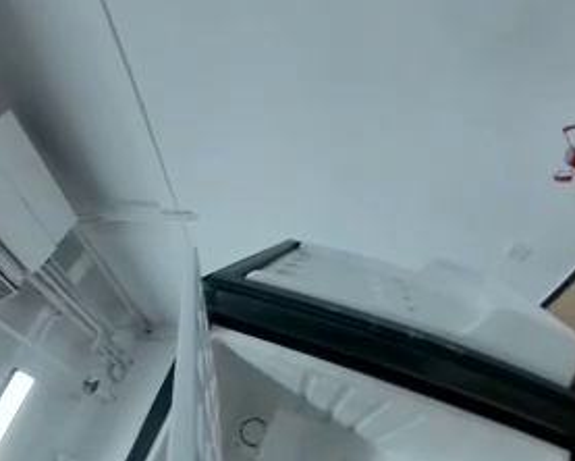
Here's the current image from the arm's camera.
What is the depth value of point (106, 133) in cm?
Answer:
about 166.8 centimetres
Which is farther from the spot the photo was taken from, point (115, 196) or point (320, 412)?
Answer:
point (115, 196)
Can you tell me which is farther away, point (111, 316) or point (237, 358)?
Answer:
point (111, 316)
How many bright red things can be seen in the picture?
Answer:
One
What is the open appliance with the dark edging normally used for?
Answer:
It looks like a fridge, which is used to keep food and drinks cold.
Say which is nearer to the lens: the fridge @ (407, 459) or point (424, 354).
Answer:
point (424, 354)
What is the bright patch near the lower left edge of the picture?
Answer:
A bright light or window
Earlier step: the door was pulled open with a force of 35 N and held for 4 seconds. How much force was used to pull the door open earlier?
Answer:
The door was pulled open with a force of 35 N.
